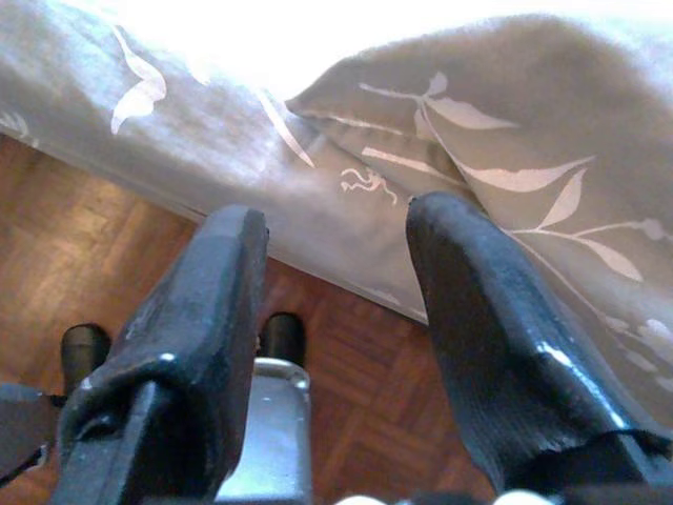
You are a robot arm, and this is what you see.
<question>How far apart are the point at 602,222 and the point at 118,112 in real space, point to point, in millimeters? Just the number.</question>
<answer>282</answer>
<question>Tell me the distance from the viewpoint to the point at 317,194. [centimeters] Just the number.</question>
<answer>27.0</answer>
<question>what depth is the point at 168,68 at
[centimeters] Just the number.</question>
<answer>25.3</answer>
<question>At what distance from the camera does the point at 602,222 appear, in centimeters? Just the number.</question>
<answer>18.4</answer>
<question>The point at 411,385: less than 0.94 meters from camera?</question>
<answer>Yes.</answer>
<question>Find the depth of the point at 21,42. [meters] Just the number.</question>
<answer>0.264</answer>
